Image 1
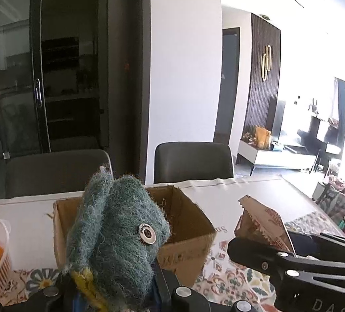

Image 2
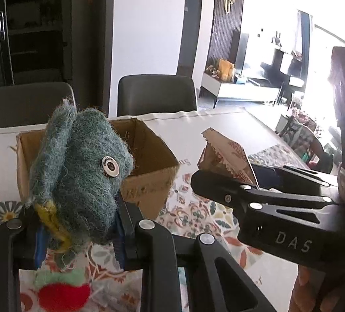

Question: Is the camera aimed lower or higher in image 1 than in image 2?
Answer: Higher.

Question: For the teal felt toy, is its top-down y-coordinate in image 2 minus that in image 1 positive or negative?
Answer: Negative.

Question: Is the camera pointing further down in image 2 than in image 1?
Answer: Yes.

